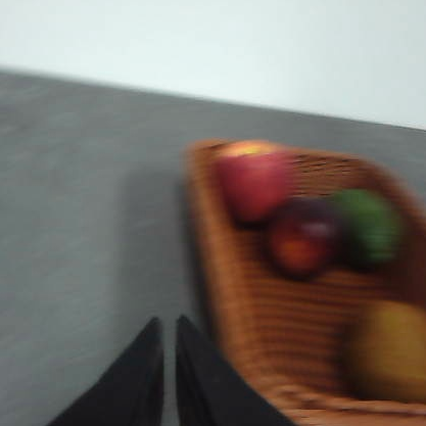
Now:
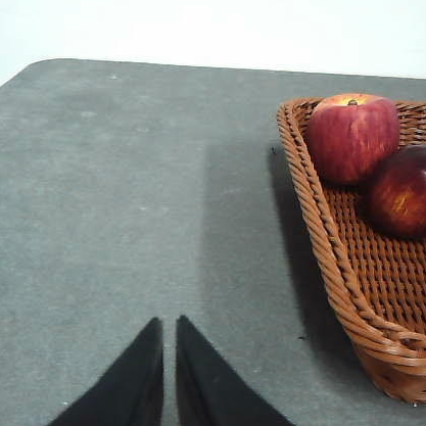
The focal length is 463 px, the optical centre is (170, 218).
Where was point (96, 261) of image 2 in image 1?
[6, 297]
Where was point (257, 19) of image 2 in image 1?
[175, 47]
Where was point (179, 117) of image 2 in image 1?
[96, 141]
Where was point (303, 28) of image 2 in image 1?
[218, 59]
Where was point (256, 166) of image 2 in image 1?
[169, 197]
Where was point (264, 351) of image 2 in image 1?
hidden
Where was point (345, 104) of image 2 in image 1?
[250, 152]
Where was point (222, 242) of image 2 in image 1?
[133, 278]
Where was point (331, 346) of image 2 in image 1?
hidden
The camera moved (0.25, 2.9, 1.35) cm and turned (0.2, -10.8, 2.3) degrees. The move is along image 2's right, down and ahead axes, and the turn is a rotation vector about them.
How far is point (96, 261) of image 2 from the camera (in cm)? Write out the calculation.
In image 1: (6, 297)
Lens distortion: small
With the camera's turn undone = (6, 297) rotated by (-0.2, 10.8, -2.3) degrees = (102, 300)
Disparity in y = 300 − 261 = 39 px
Pixels from centre = 300 − 218 = 82 px
Depth = (focal length × move down − pixels from centre × move ahead) / disparity = (463 × 2.9 − 82 × 1.35) / 39 = (1342.7 − 110.7) / 39 = 1232 / 39 = 31.6 cm
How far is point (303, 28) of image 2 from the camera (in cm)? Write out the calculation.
In image 1: (218, 59)
Lens distortion: small
With the camera's turn undone = (218, 59) rotated by (-0.2, 10.8, -2.3) degrees = (302, 51)
Disparity in y = 51 − 28 = 23 px
Pixels from centre = 51 − 218 = -167 px
Depth = (focal length × move down − pixels from centre × move ahead) / disparity = (463 × 2.9 − (-167) × 1.35) / 23 = (1342.7 − (-225.45)) / 23 = 1568.15 / 23 = 68.2 cm
